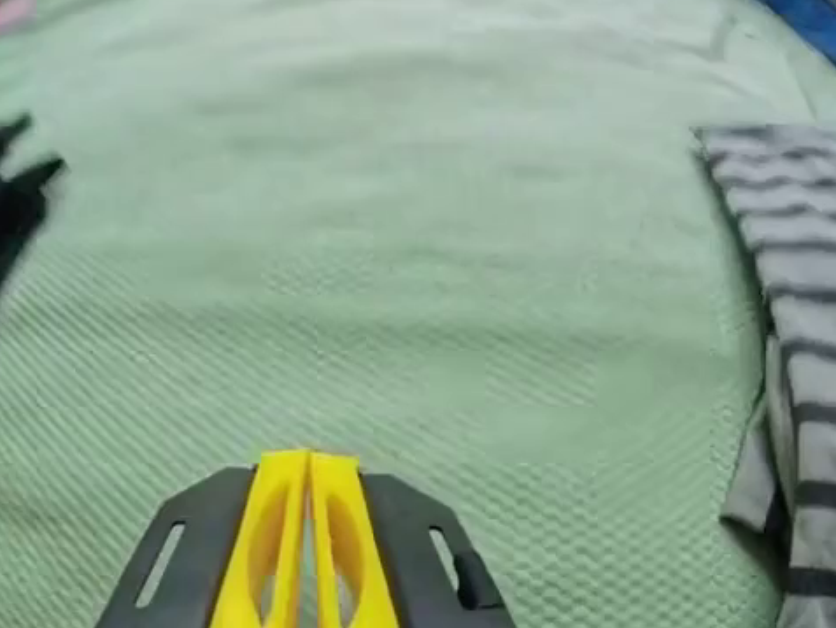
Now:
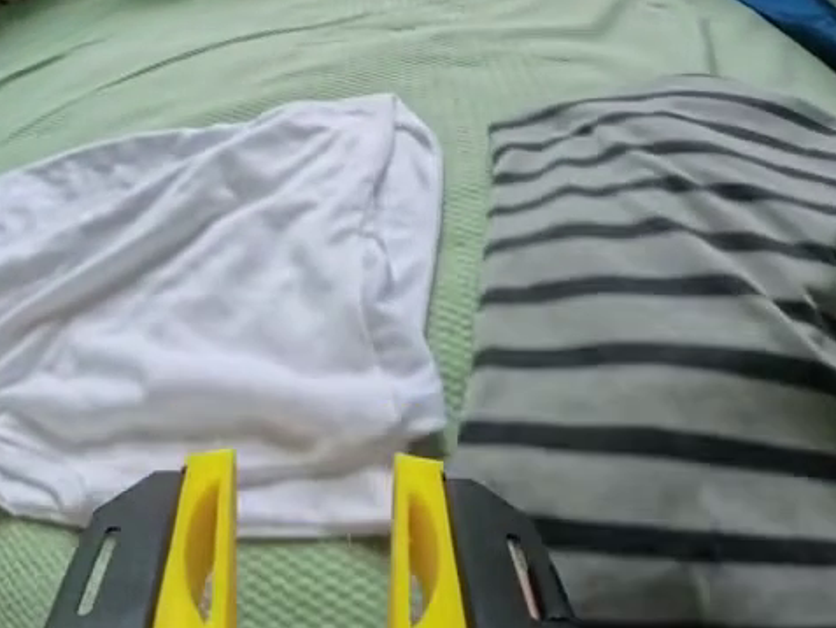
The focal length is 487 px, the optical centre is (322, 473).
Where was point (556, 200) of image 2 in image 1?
[798, 215]
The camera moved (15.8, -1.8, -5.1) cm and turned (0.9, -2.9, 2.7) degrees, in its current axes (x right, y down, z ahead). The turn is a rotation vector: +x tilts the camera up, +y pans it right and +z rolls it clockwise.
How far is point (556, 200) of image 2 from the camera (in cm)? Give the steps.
Same point in image 1: (798, 215)
Lens distortion: too large to triangulate
Estimated depth ≈ 21.4 cm
